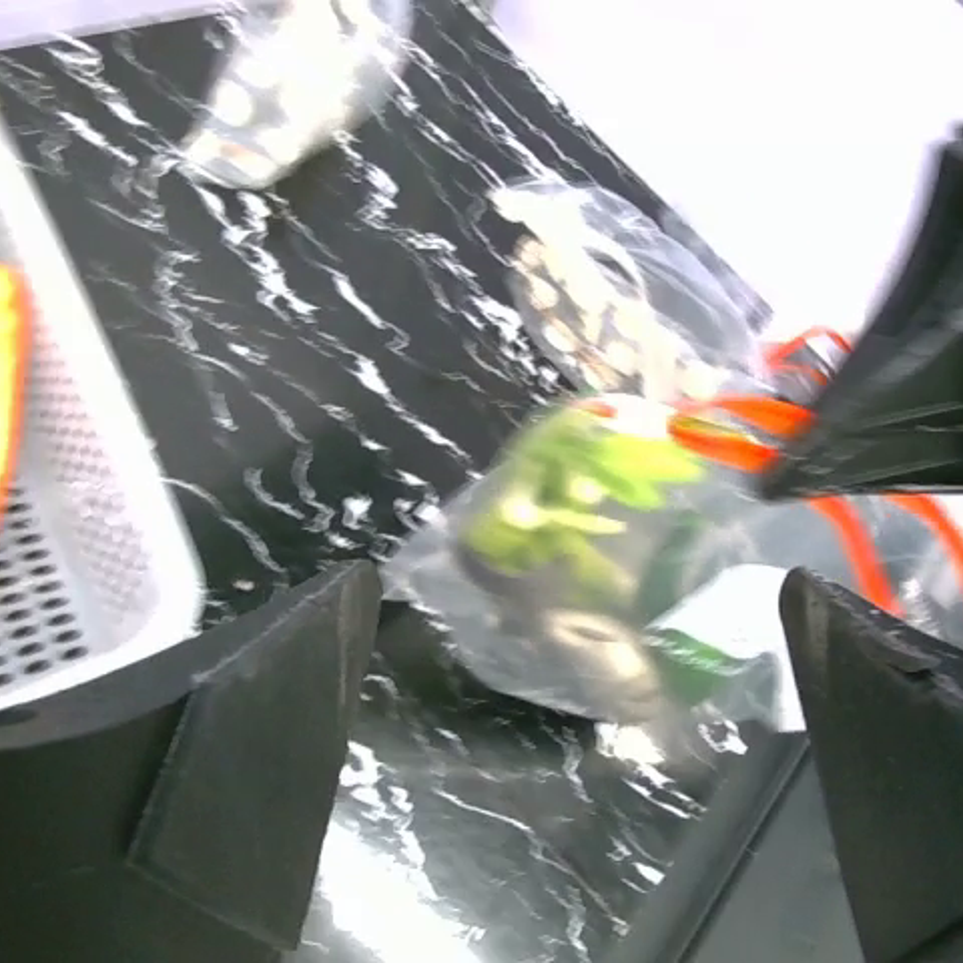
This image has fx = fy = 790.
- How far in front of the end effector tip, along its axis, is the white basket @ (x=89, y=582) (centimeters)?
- About 13.5cm.
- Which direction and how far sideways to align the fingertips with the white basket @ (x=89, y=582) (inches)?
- 9.9in left, approximately.
